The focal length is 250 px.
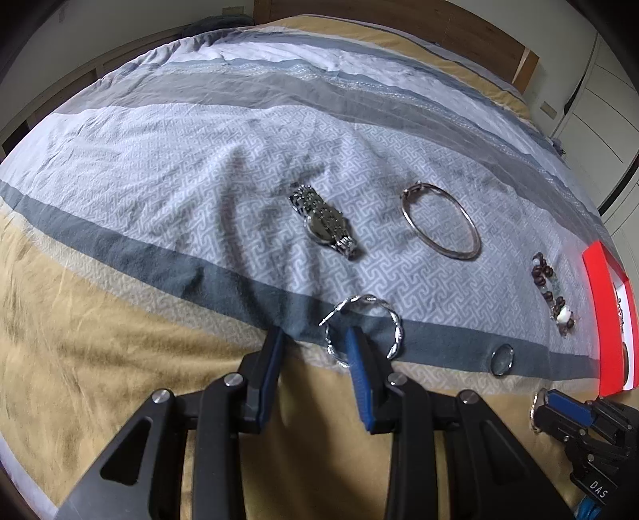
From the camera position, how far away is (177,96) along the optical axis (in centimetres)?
21.9

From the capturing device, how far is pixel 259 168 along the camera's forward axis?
0.151 metres

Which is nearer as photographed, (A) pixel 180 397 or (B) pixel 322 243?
(A) pixel 180 397

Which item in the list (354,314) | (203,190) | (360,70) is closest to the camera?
(354,314)

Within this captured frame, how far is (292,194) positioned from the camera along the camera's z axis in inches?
5.68

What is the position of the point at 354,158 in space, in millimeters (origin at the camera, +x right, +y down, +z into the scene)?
(28, -82, 167)

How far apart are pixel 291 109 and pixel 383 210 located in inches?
5.59

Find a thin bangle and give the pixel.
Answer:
(441, 222)

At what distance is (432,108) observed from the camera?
305 millimetres

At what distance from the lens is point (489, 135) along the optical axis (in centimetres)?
31.6

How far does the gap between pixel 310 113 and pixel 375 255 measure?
0.154 metres

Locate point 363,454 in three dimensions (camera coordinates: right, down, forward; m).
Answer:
(0.019, 0.077, 0.080)

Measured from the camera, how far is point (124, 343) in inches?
3.32

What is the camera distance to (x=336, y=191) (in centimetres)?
15.1

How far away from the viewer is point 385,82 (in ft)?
1.125

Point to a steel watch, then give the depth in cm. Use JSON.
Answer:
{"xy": [322, 224], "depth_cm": 13.6}

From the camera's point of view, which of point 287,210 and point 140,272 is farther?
point 287,210

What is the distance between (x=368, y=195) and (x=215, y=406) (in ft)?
0.468

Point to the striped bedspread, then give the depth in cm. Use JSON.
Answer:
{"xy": [160, 161], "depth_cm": 14.8}

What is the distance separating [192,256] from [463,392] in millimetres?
134
